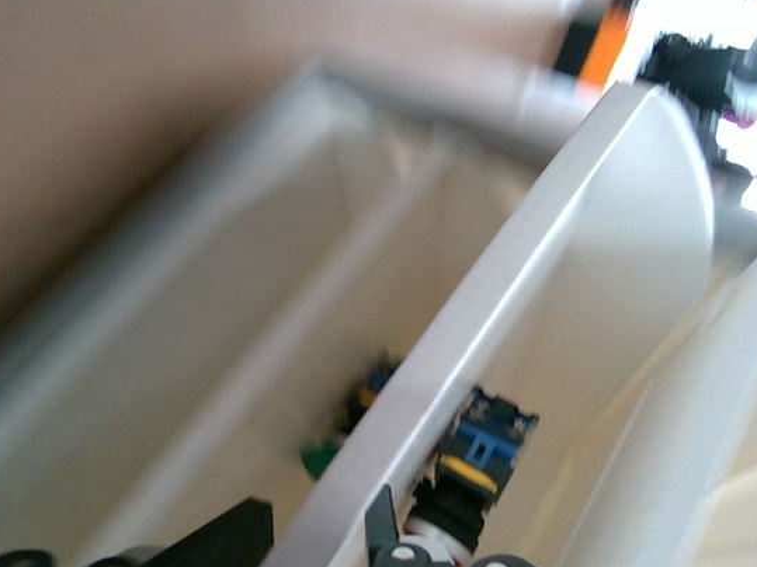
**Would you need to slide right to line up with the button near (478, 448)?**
yes

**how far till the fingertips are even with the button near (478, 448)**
~2.0 cm

